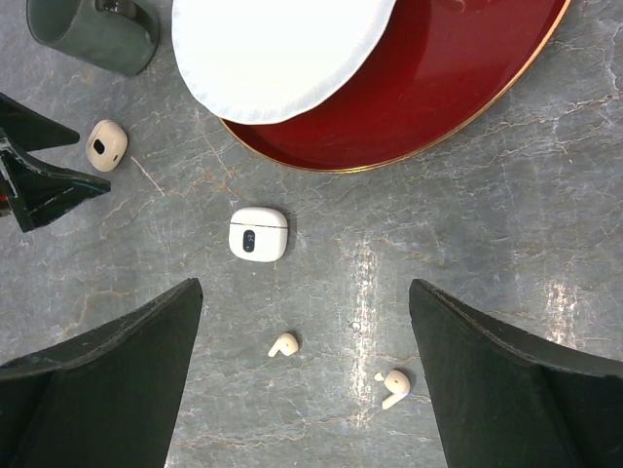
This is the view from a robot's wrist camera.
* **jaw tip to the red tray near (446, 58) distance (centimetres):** 21
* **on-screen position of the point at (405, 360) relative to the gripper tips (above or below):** below
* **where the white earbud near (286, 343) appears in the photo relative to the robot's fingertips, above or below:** below
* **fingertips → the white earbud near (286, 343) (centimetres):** 18
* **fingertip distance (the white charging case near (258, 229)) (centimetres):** 17
